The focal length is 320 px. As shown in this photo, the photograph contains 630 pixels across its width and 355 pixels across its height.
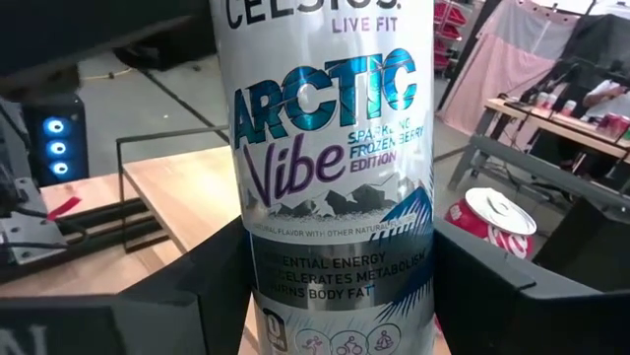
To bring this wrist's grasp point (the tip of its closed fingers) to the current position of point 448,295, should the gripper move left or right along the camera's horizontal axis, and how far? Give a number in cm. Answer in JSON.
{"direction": "right", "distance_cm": 2.6}

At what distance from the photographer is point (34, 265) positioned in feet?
1.295

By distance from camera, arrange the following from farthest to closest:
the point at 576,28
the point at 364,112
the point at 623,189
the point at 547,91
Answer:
the point at 576,28 > the point at 547,91 > the point at 623,189 > the point at 364,112

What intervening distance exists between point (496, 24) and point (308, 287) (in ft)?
15.882

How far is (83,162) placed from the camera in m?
1.714

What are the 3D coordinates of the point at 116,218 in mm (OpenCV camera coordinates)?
(-308, 67, 497)

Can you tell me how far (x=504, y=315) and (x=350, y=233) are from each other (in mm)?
35

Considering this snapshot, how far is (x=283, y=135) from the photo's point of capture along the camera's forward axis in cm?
7.0

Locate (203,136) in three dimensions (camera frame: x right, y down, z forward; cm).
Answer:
(-91.5, -32.2, 266.1)

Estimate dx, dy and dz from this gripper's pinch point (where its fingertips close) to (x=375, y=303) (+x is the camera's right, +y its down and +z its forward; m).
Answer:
(0.004, 0.012, -0.033)

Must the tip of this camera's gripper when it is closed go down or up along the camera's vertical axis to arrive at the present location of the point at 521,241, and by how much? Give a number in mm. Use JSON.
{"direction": "down", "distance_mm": 29}

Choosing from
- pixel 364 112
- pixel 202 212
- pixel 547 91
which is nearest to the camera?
pixel 364 112

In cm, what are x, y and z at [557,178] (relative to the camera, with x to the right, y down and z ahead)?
(179.2, 2.6, 232.3)

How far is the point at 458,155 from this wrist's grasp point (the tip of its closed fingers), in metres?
3.879

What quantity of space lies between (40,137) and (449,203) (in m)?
2.702

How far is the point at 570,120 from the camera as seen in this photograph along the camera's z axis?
7.718 ft

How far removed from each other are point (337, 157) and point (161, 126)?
9.333 ft

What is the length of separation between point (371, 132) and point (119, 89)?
3.639m

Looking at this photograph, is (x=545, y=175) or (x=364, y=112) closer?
(x=364, y=112)

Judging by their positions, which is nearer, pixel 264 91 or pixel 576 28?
pixel 264 91

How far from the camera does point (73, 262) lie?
425mm

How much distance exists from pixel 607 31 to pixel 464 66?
4.693ft

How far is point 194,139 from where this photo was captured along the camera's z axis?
8.444ft

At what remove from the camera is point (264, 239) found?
0.255 ft

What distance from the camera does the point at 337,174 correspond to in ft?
0.229

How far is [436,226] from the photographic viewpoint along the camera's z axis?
0.093 m

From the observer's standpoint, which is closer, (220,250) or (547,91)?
(220,250)
